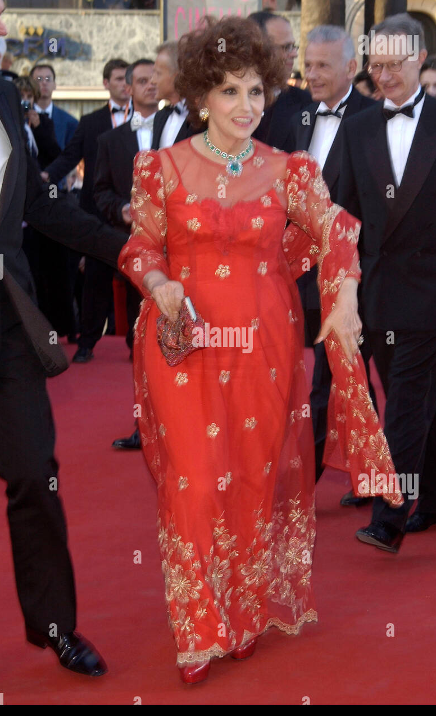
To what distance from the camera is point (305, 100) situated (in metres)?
5.56

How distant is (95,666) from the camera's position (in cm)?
312

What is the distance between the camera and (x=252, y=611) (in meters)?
3.28

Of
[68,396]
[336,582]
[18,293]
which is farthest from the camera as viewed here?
[68,396]

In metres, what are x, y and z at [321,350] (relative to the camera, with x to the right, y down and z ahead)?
(0.46, -0.04, 5.02)

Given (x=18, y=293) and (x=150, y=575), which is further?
(x=150, y=575)

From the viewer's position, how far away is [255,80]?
3197 mm

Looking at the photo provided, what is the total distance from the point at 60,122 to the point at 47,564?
25.9ft

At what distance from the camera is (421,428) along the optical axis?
14.3 feet

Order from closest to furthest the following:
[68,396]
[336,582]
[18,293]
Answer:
[18,293] < [336,582] < [68,396]

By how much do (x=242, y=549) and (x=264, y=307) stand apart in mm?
701

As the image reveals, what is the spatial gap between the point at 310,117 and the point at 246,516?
2451mm

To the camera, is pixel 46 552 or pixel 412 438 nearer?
pixel 46 552

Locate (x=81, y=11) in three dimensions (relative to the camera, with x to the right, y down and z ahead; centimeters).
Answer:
(-253, -641, 2094)

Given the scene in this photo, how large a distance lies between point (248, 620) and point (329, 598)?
58 cm

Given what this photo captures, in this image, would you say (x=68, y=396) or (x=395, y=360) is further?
(x=68, y=396)

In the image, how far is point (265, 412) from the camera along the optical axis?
3.25 metres

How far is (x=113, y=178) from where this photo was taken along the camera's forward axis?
21.0 ft

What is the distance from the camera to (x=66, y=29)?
20.9 meters

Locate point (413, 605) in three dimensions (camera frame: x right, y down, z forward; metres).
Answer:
(0.64, 0.81, 3.67)

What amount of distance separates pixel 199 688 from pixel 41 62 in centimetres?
1905

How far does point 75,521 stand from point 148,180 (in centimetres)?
198

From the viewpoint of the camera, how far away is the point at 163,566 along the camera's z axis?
3.19m
